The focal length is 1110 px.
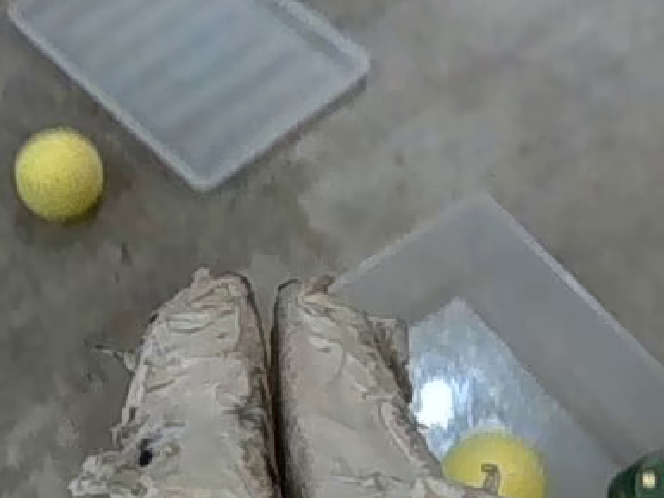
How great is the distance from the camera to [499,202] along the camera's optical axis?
2.826 feet

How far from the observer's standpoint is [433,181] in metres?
0.867

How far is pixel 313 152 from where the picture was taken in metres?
0.879

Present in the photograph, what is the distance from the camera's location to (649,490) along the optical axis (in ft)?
2.215

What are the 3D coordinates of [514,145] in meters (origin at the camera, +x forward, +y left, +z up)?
(0.887, -0.133, 0.076)

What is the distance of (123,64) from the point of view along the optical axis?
0.926 metres

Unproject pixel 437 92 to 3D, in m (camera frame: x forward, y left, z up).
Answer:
(0.914, -0.077, 0.121)

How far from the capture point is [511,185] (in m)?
0.866

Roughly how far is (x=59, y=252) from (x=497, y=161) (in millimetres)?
338

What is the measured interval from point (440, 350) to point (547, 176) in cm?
17.2

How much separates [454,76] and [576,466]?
0.337 meters

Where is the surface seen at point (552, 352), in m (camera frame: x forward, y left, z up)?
(0.792, -0.148, -0.073)

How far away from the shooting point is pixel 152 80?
91.7 centimetres

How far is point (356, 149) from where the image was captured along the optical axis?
0.882 metres

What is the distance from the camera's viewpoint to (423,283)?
816 millimetres
